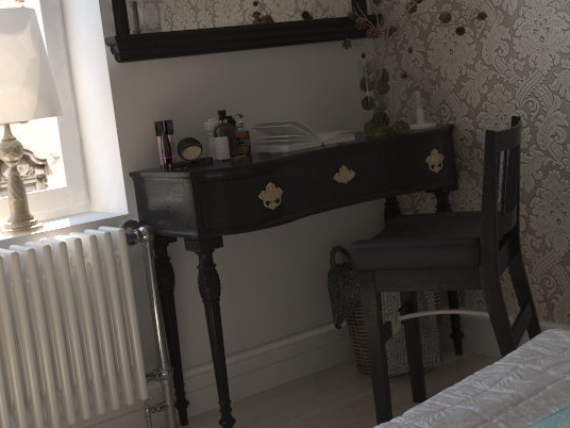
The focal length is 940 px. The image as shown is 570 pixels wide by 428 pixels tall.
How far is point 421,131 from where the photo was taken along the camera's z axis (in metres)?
3.11

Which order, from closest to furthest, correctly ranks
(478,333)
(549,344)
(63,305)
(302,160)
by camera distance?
(549,344), (63,305), (302,160), (478,333)

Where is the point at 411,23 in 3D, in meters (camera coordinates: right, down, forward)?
(0.45, -0.68, 3.37)

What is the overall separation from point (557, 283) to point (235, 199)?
1.13 metres

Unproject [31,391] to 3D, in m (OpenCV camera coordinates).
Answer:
(-0.70, 0.49, 2.57)

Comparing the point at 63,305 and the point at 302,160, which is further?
the point at 302,160

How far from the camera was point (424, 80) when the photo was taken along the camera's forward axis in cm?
337

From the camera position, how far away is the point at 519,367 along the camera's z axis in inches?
61.0

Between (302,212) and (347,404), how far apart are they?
0.66 m

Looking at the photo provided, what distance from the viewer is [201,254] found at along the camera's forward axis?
2710 millimetres

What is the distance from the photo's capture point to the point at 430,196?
3449mm

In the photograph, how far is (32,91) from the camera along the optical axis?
263cm

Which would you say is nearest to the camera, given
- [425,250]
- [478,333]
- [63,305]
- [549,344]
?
[549,344]

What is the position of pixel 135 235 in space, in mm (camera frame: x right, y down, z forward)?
(-451, 65, 2813)

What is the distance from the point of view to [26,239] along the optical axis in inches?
107

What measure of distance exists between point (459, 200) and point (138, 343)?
1268 mm

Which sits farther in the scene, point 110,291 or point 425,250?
point 110,291

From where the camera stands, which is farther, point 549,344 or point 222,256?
point 222,256

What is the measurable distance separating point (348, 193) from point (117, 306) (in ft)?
2.64

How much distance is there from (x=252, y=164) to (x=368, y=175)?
500 mm

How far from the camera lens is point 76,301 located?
8.83 feet

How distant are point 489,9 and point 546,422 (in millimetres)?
2180

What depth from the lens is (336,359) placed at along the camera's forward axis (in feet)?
11.3
